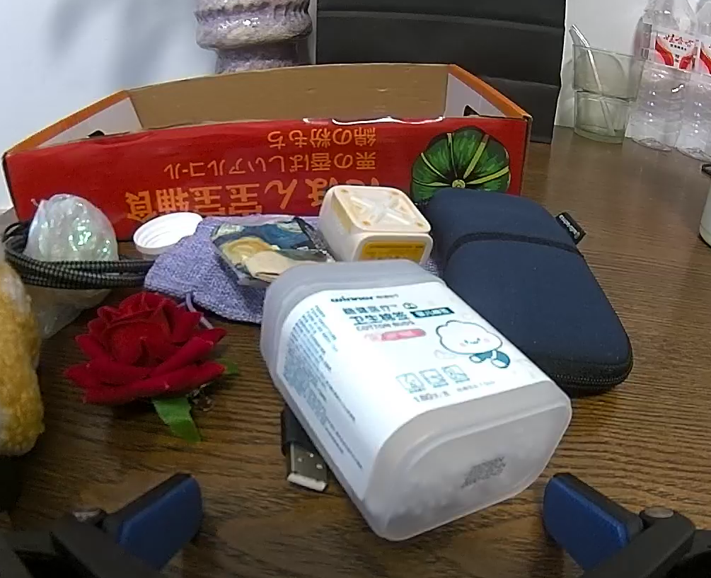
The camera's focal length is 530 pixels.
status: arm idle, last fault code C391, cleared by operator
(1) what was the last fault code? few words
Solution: Fault code C391
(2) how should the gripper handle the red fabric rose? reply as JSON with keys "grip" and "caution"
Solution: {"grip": "light pinch around the flower head", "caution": "soft petals, avoid crushing them or tugging the green leaf"}
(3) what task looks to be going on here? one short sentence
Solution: A two-jawed gripper seems to be moving in to pick something from a cluttered tabletop, likely the tub of cotton buds.
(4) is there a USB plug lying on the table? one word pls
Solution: Yes
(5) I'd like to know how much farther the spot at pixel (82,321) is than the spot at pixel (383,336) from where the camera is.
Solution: 9.8 centimeters
